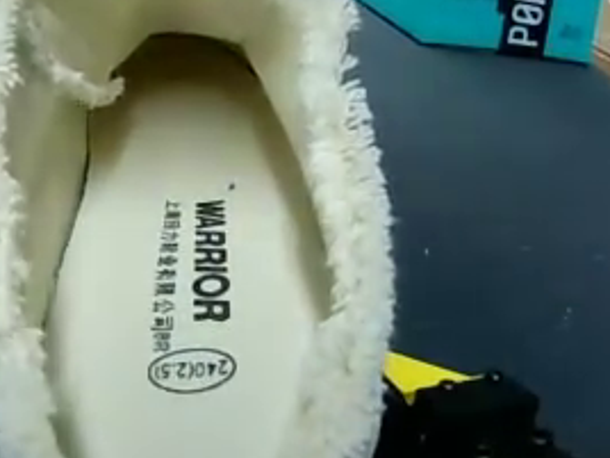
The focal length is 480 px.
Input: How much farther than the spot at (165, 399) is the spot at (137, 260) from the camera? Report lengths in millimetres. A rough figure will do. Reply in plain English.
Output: By about 25 mm.
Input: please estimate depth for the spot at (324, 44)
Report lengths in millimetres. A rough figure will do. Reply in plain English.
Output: The spot at (324, 44) sits about 92 mm away.
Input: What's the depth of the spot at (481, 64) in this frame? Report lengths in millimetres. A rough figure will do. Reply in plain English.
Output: The spot at (481, 64) sits about 379 mm away.
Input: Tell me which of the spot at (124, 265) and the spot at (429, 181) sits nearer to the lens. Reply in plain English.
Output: The nearer one is the spot at (124, 265).
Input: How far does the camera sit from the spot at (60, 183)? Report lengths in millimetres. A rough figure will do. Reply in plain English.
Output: Roughly 104 mm.
